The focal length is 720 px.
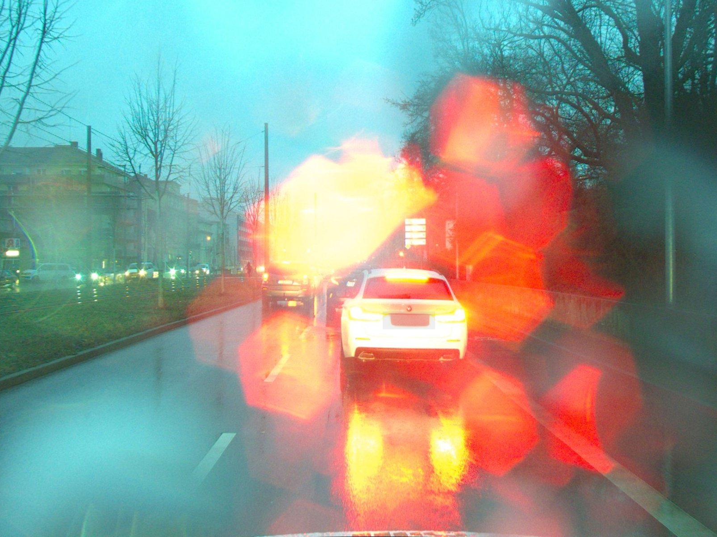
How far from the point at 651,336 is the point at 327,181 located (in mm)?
52295

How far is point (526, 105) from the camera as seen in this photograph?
2288 centimetres

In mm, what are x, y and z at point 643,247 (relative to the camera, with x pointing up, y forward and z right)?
(438, 15787, 6268)

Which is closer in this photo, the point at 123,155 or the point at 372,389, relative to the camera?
the point at 372,389

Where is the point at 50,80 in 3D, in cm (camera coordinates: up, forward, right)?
(274, 1114, -471)

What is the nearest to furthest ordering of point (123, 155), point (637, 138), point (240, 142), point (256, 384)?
point (256, 384) → point (637, 138) → point (123, 155) → point (240, 142)

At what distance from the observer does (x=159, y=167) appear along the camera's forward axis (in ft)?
69.7

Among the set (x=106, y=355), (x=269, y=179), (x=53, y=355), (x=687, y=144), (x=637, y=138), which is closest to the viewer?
(x=53, y=355)

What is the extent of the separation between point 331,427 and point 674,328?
5499 mm

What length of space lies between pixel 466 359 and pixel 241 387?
2995 millimetres

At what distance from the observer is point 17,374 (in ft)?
30.0

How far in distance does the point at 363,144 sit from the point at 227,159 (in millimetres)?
32022

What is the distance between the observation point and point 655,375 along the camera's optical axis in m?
9.83

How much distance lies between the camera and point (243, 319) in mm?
25196

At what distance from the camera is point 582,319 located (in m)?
15.6

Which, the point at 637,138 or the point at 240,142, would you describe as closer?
the point at 637,138

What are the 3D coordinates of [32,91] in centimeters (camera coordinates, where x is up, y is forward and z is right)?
(264, 1140, -510)

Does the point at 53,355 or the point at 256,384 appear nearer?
the point at 256,384

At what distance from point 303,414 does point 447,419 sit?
192 cm

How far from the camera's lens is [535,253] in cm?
2311

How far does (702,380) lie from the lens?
10.1 metres

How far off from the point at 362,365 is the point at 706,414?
4.18 m

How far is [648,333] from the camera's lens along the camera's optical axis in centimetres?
1197
